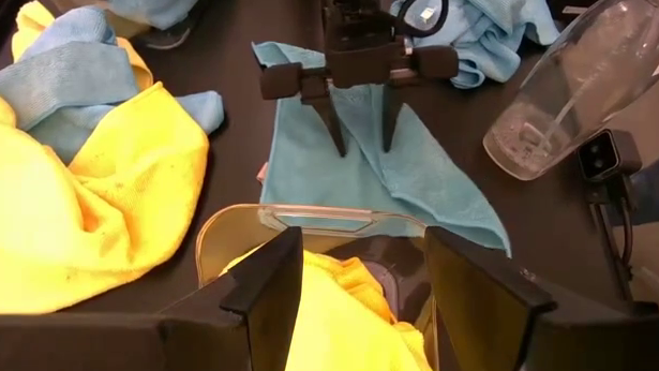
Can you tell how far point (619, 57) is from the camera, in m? about 0.240 m
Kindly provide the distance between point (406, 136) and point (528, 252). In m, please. about 0.173 m
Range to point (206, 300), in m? about 0.062 m
